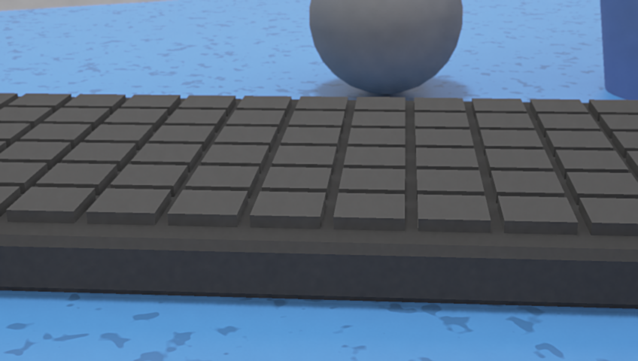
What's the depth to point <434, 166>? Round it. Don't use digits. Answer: twenty-five centimetres
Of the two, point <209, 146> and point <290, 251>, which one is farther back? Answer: point <209, 146>
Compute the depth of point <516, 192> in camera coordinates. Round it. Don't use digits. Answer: twenty-three centimetres
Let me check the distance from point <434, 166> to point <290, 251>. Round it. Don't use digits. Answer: six centimetres
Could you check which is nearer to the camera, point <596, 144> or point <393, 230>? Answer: point <393, 230>
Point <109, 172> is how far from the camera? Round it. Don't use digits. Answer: twenty-five centimetres
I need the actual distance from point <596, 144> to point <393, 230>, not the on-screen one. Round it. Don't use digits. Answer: eight centimetres
